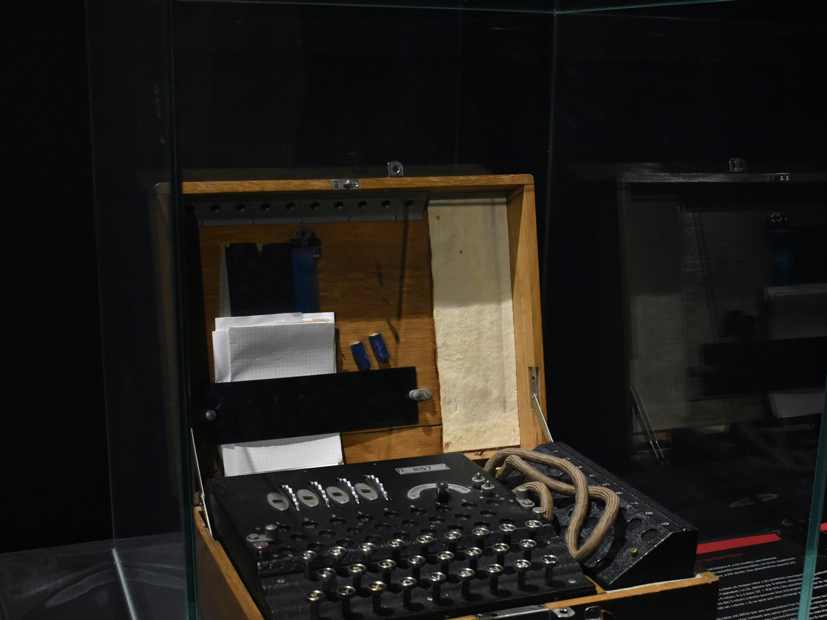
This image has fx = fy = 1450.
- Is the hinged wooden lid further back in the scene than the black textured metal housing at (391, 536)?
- yep
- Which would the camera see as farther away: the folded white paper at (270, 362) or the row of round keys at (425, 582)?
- the folded white paper
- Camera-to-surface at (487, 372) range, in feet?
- about 4.5 feet
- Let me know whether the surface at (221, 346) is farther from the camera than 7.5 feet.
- nope
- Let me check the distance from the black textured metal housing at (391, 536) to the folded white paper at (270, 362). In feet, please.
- about 0.8 feet
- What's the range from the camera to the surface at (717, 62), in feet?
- about 3.7 feet
